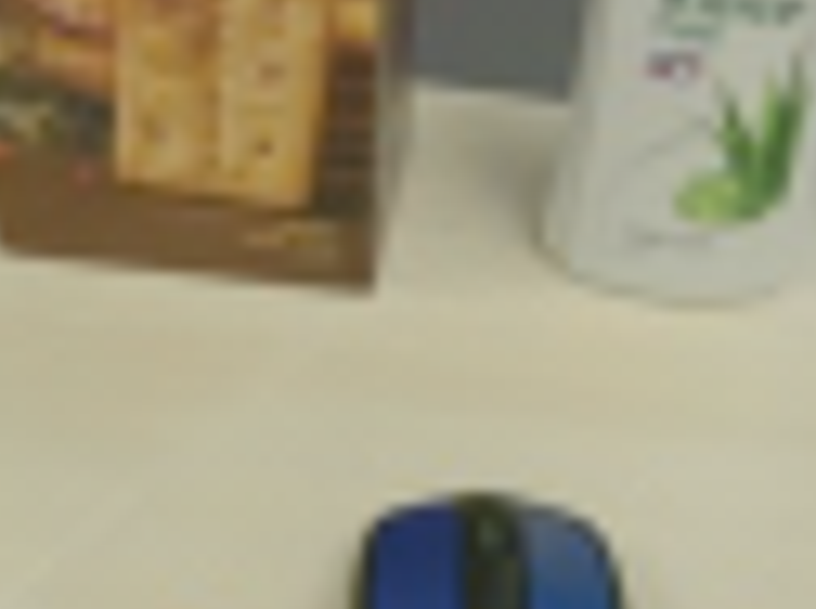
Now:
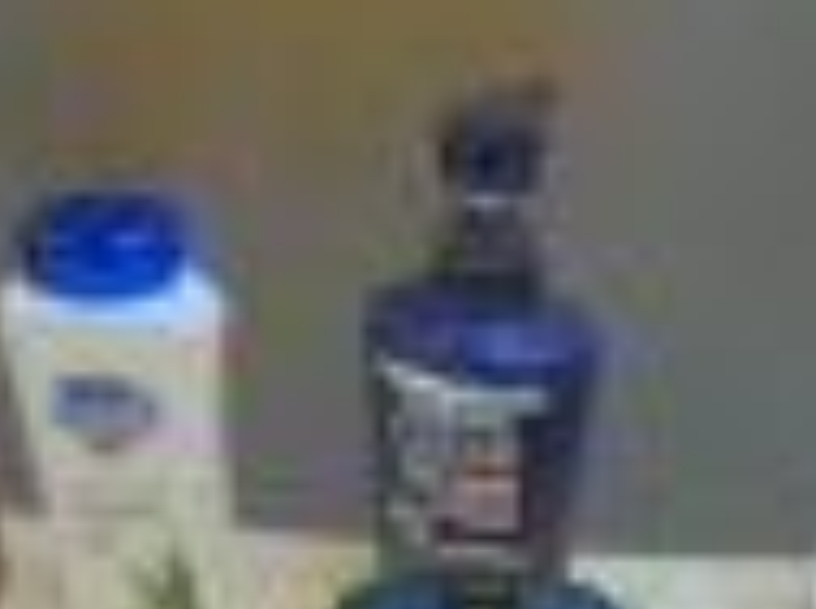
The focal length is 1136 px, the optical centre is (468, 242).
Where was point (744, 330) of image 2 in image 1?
out of view
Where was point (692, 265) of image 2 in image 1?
out of view
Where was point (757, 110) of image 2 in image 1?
out of view
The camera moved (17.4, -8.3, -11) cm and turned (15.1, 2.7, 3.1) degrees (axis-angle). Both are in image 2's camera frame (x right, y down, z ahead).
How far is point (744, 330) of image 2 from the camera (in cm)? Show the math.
In image 1: out of view, so can't triangulate
Estimated depth ≈ 56.9 cm
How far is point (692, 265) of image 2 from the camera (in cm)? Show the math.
In image 1: out of view, so can't triangulate
Estimated depth ≈ 55.4 cm
